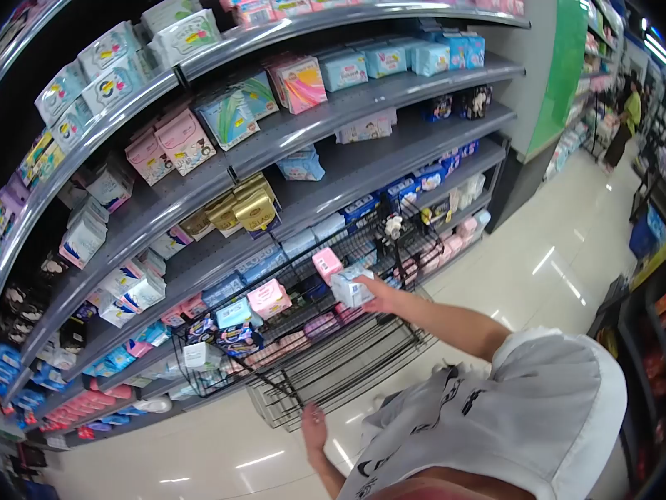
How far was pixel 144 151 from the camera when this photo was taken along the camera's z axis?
1.474 feet

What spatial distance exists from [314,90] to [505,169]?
53.97 inches

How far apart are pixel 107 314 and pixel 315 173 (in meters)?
0.781

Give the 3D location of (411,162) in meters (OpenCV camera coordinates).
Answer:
(0.266, -0.295, 0.808)

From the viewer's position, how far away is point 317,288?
1.064 metres

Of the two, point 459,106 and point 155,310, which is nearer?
point 155,310

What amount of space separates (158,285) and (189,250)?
0.154 m

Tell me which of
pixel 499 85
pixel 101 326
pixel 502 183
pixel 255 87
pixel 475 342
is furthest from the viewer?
pixel 502 183

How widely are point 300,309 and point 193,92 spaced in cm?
95.8

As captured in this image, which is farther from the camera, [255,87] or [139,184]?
[139,184]

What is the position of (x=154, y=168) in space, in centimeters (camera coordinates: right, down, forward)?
(-44.2, -20.4, 50.2)

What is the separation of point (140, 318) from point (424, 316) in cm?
82.0

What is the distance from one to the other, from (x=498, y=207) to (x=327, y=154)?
52.45 inches

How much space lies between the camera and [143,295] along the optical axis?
565mm

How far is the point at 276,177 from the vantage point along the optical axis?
77.8 cm

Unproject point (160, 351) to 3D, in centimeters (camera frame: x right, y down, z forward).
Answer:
(-73.4, 43.4, 84.8)

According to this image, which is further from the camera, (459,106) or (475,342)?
(459,106)

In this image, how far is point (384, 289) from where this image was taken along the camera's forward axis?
571mm

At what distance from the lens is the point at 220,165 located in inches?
18.82

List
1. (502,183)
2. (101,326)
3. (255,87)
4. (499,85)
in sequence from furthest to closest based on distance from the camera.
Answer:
(502,183) > (499,85) > (101,326) > (255,87)

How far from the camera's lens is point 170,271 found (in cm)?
67.3

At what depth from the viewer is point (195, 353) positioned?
2.175 feet

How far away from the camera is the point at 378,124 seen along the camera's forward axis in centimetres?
77.8
